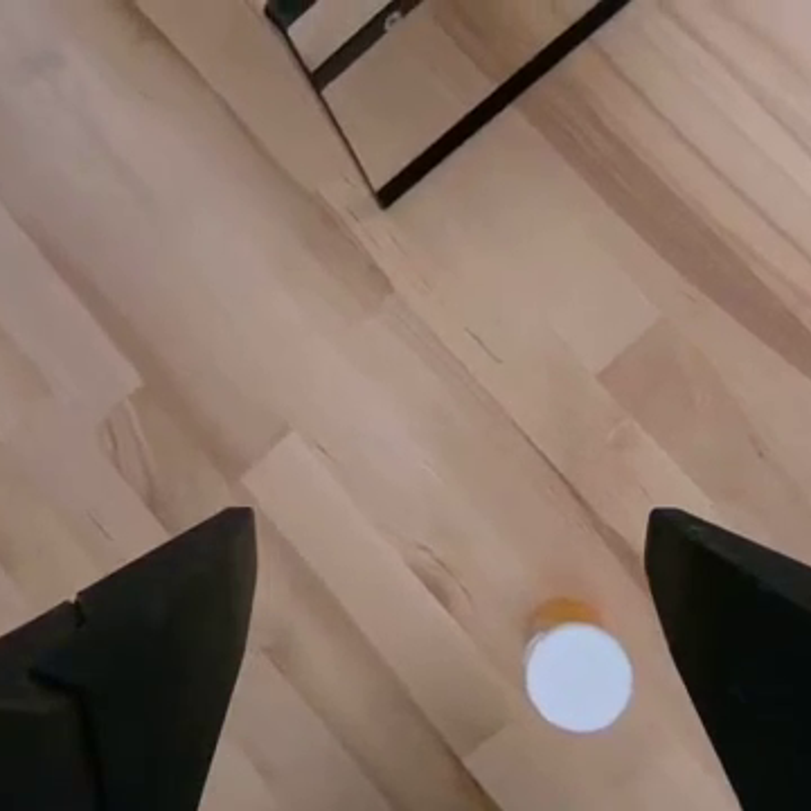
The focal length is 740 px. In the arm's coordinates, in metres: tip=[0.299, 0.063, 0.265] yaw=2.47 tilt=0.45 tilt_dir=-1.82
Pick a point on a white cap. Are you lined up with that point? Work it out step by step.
White cap: at (580, 665)
Spot straight below the gripper: (515, 470)
Offset right in the image ≈ 0.029 m
Offset up in the image ≈ -0.080 m
Image right, in the arm's axes = (cos(yaw), sin(yaw)) = (cos(2.47), sin(2.47)) = (-0.783, 0.622)
Image up, in the arm's axes = (-sin(yaw), cos(yaw)) = (-0.622, -0.783)
Move = offset right × image right + offset up × image up = 0.029 × (-0.783, 0.622) + (-0.080) × (-0.622, -0.783) = (0.027, 0.081) m
Goal = tip + move = (0.299, 0.063) + (0.027, 0.081) = (0.326, 0.144) m
Length of the move = √(0.027² + 0.081²) = 0.085 m
Lined up (within 0.02 m)? 0.085 ≥ 0.02, so no
